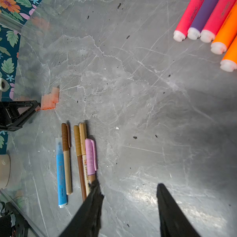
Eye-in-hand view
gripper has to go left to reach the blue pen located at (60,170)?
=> yep
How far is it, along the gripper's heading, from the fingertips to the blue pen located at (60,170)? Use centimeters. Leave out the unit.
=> 14.0
